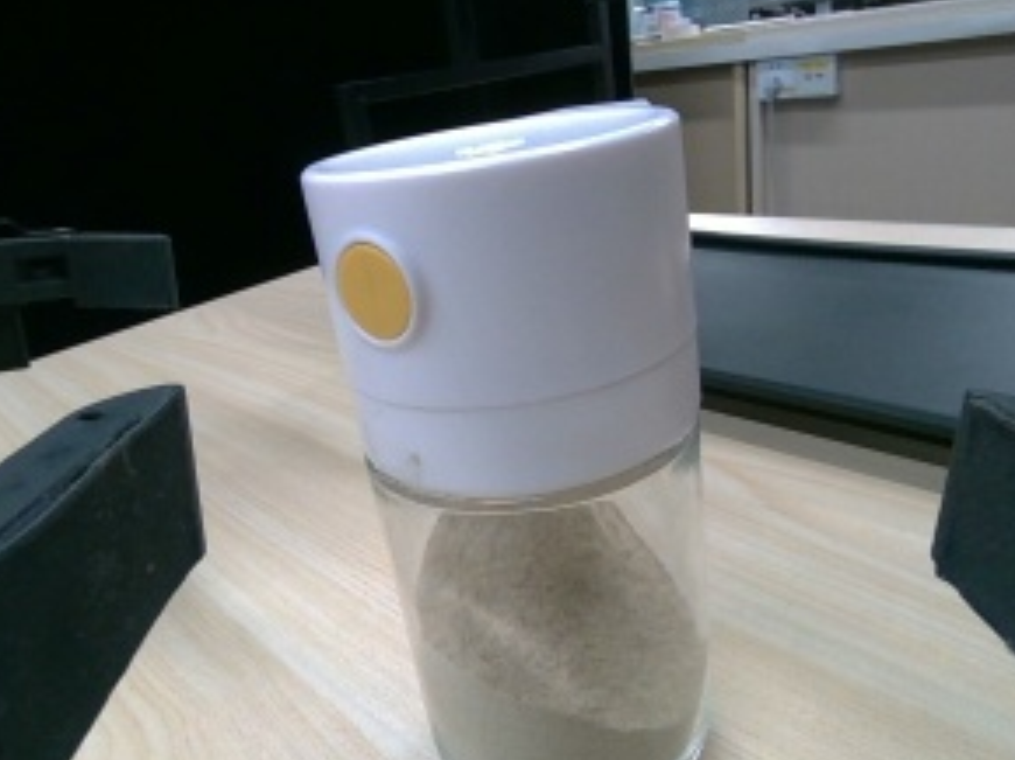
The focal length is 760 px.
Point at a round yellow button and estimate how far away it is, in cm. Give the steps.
Position in the image: (372, 278)
Opposite edges: (339, 255), (408, 325)
Span in pixels = √((408 − 339)² + (325 − 255)²) = 98 px
Real span ≈ 1.4 cm
Depth = focal length × real span / span in pixels = 760 × 1.4 / 98 = 10.9 cm
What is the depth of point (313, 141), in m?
1.516
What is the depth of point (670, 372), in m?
0.116
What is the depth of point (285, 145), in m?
1.474
